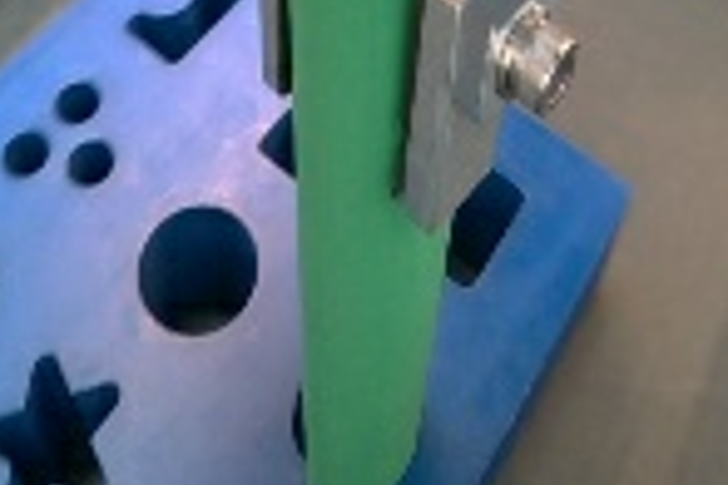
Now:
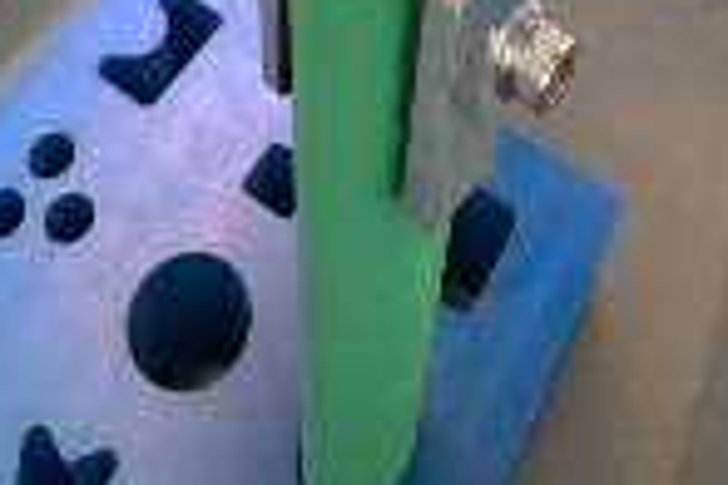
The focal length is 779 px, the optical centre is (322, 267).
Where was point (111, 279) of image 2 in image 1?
[126, 224]
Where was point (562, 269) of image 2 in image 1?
[566, 253]
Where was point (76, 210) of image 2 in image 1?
[98, 156]
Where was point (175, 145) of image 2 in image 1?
[197, 103]
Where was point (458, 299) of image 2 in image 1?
[459, 273]
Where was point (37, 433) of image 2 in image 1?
[46, 362]
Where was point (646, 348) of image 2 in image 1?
[651, 344]
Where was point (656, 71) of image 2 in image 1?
[681, 73]
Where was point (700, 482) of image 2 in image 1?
[697, 479]
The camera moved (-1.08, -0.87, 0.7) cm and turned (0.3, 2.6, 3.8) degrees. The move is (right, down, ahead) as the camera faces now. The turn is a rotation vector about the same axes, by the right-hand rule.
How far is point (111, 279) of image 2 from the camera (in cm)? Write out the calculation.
Match in image 1: (126, 224)
Lens distortion: small, but non-square pixels can throw off triangulation
Depth ≈ 27.8 cm
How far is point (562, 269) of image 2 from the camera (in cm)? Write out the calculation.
Match in image 1: (566, 253)
Lens distortion: small
Without the rotation = (566, 253) rotated by (-0.3, -2.6, -3.8) degrees = (526, 242)
Shift in x = 526 - 562 = -36 px
Pixels from centre = 526 - 322 = 204 px
Depth = (focal length * move right - pixels from centre * move ahead) / shift = (779 * (-1.08) - 204 * 0.7) / (-36) = (-841.32 - 142.8) / (-36) = -984.12 / (-36) = 27.3 cm
